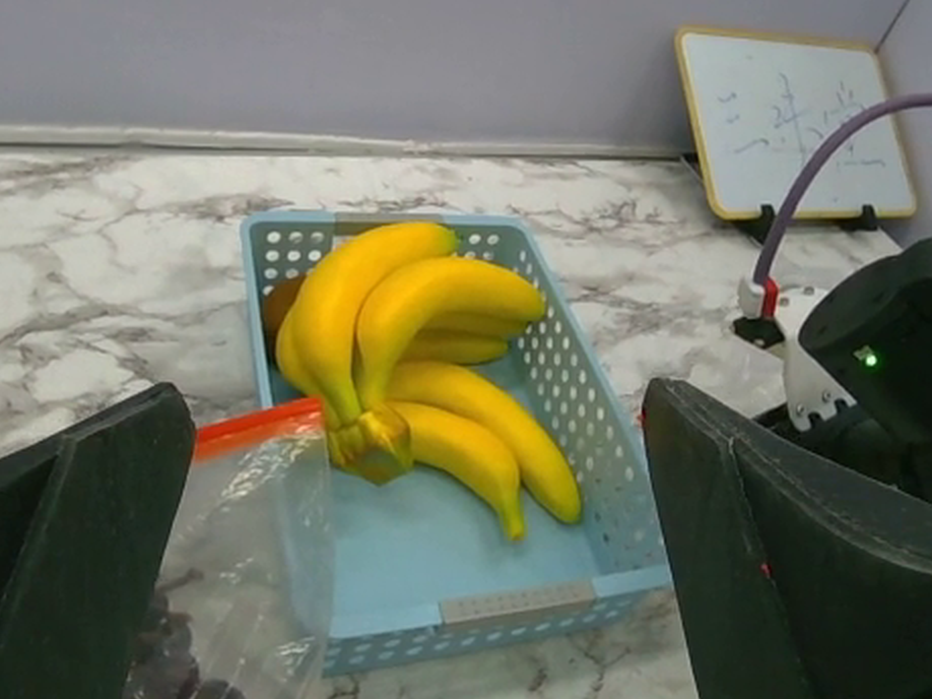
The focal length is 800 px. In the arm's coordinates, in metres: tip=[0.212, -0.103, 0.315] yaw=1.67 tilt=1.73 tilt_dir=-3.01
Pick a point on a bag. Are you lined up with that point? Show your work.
Bag: pixel (228, 653)
Going straight down, the gripper lands: below the picture
Error right in the picture ≈ -0.034 m
Error up in the picture ≈ 0.043 m
Picture right, in the arm's axes = (cos(yaw), sin(yaw)) = (cos(1.67), sin(1.67)) = (-0.099, 0.995)
Picture up, in the arm's axes = (-sin(yaw), cos(yaw)) = (-0.995, -0.099)
Move = error right × picture right + error up × picture up = -0.034 × (-0.099, 0.995) + 0.043 × (-0.995, -0.099) = (-0.039, -0.038) m
Target = tip + move = (0.212, -0.103) + (-0.039, -0.038) = (0.173, -0.141) m
Distance to move = √((-0.039)² + (-0.038)²) = 0.054 m
Lined up (within 0.02 m)? 0.054 ≥ 0.02, so no
